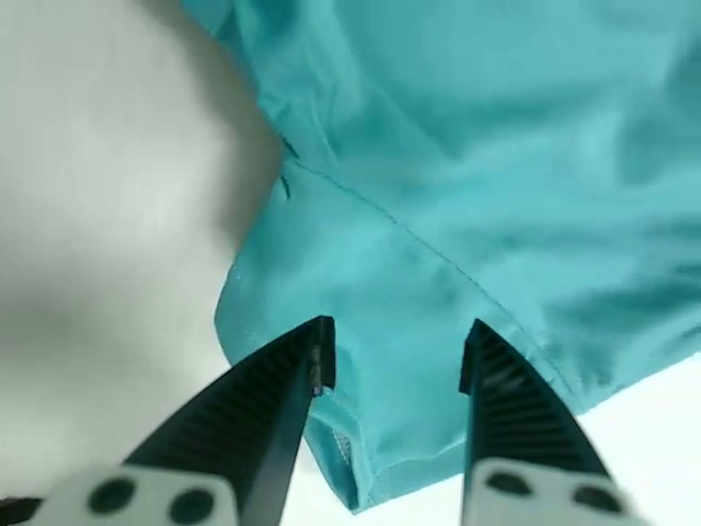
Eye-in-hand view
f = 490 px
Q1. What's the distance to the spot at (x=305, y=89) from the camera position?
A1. 154mm

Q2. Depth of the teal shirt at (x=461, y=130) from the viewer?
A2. 163mm

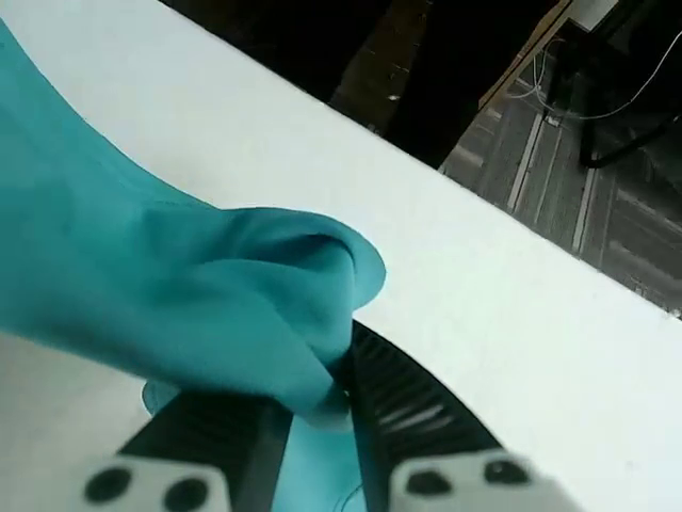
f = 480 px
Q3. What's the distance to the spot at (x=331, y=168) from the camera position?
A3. 411mm

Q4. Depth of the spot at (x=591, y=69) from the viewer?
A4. 1780mm

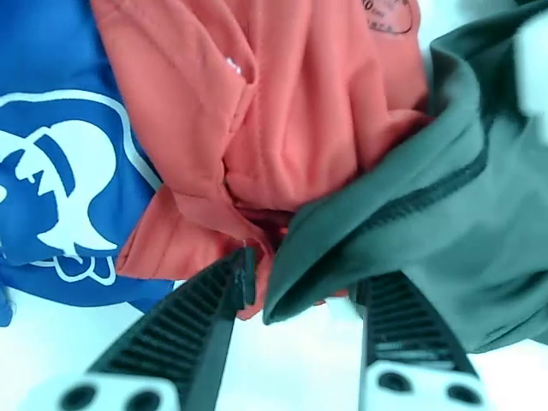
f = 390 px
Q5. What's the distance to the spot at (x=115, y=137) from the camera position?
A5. 165mm

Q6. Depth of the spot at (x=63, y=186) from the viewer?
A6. 173mm

